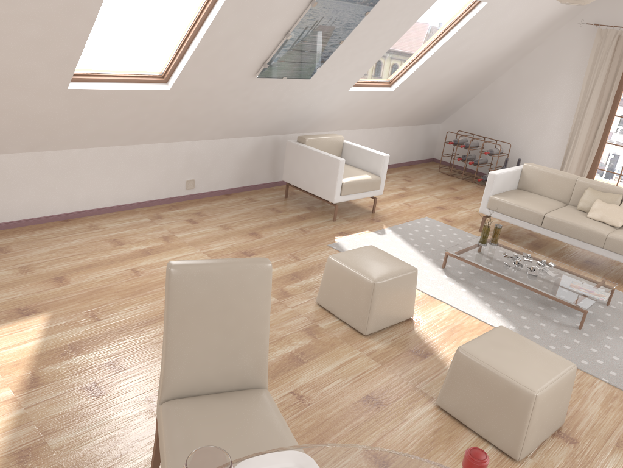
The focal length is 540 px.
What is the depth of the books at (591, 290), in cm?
409.3
